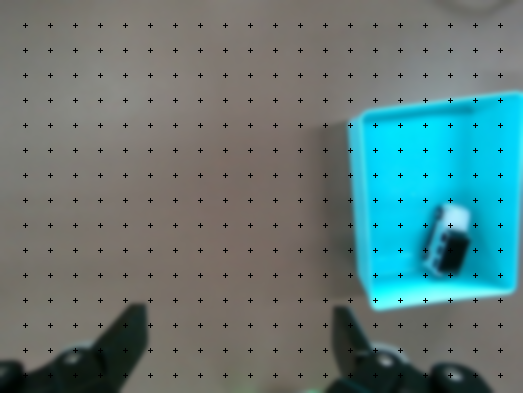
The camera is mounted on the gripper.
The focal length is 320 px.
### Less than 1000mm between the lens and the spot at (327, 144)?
yes

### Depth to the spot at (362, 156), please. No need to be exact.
460mm

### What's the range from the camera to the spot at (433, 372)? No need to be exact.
103mm

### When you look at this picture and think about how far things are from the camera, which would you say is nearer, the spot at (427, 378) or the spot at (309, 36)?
the spot at (427, 378)

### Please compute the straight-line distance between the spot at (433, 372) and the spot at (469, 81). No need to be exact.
598mm

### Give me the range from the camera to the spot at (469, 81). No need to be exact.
547mm

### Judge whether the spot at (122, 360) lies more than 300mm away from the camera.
no

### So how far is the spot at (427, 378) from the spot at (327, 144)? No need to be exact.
493mm

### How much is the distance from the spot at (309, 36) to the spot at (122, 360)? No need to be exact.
545mm

